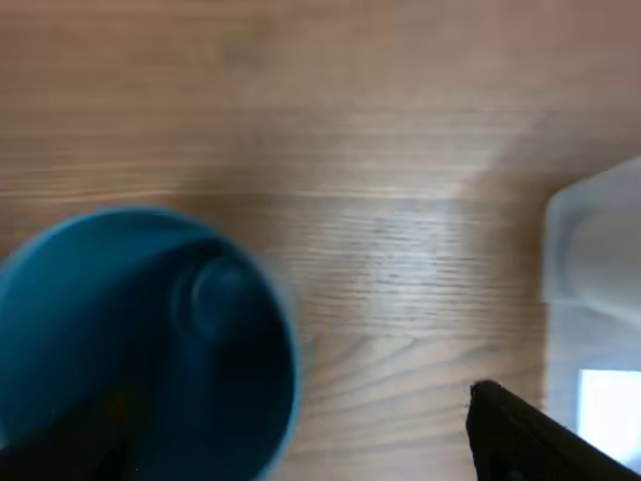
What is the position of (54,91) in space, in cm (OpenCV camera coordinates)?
(-19.1, -10.7, 30.5)

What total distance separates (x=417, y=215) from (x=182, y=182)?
0.541 feet

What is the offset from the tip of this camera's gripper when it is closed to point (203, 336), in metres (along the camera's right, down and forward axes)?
(-0.075, 0.030, 0.192)

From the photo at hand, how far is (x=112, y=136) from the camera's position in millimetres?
303

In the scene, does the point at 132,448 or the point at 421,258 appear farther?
the point at 421,258

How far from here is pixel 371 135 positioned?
30.2cm

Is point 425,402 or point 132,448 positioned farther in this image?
point 425,402

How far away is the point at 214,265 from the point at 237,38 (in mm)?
162

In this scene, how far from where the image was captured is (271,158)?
30.2 cm

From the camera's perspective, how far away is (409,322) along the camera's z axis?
0.296 m

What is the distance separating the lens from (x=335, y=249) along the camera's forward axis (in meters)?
0.299

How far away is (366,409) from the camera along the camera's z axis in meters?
0.294

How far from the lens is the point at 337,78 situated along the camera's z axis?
304 mm

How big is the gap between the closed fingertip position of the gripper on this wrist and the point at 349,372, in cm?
20.9

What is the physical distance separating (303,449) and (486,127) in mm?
254

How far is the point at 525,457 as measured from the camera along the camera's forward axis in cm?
7.2

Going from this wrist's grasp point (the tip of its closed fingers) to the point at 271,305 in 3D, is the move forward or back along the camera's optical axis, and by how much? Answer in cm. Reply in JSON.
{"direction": "forward", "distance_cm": 19.7}

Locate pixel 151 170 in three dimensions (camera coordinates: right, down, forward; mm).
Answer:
(-119, -49, 302)

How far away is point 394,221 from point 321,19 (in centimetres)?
15.2

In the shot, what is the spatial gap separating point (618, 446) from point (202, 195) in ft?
1.071

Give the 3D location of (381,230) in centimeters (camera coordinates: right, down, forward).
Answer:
(4.2, -0.7, 30.0)

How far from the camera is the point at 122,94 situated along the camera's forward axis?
0.305m

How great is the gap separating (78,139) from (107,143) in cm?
2.2

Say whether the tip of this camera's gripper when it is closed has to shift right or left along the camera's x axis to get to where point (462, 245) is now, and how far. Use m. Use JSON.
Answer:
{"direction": "right", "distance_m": 0.100}
